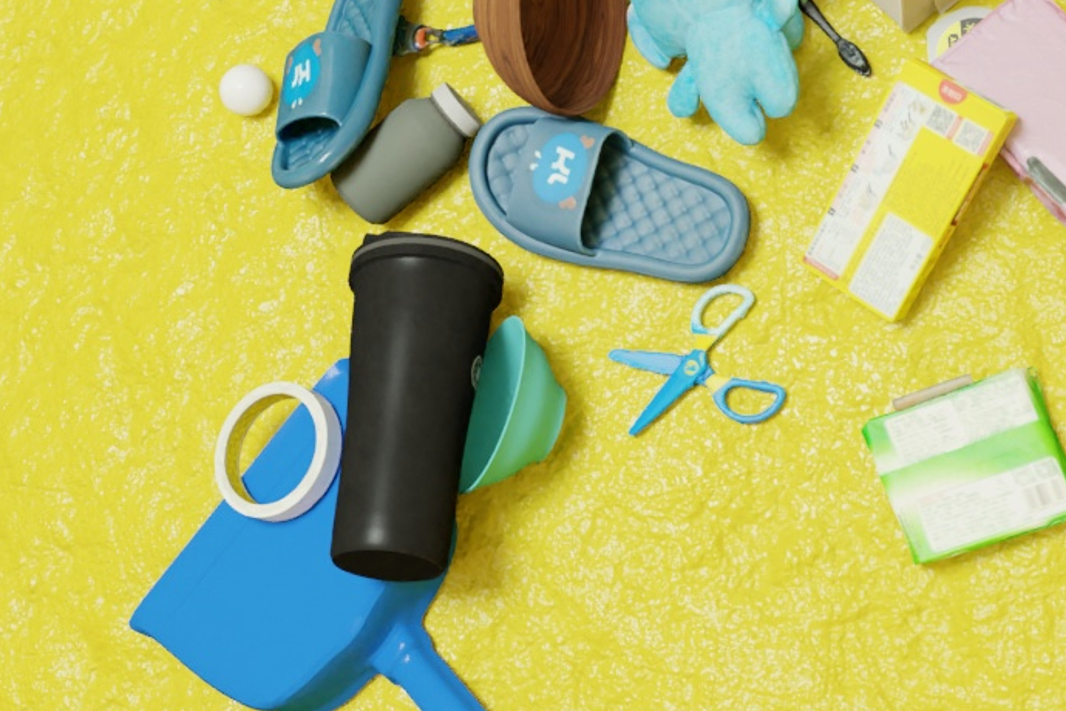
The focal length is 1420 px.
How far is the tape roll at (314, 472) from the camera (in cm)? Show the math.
Edges: (277, 381), (277, 522)
Physical span parallel to the image plane ≈ 9.7 cm
Span in the image = 522 − 381 = 141 px
Depth = focal length × physical span / span in the image = 1420 × 9.7 / 141 = 97.7 cm
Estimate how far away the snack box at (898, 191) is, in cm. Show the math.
Edges: (964, 86), (848, 291)
Physical span parallel to the image plane ≈ 14.8 cm
Span in the image = √((964 − 848)² + (291 − 86)²) = 236 px
Depth = focal length × physical span / span in the image = 1420 × 14.8 / 236 = 89.1 cm
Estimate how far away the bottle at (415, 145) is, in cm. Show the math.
Edges: (461, 99), (351, 209)
Physical span parallel to the image plane ≈ 11.3 cm
Span in the image = √((461 − 351)² + (209 − 99)²) = 156 px
Depth = focal length × physical span / span in the image = 1420 × 11.3 / 156 = 102.9 cm
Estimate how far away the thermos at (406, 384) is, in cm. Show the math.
Edges: (432, 234), (364, 576)
Physical span parallel to the image plane ≈ 22.8 cm
Span in the image = √((432 − 364)² + (576 − 234)²) = 349 px
Depth = focal length × physical span / span in the image = 1420 × 22.8 / 349 = 92.8 cm
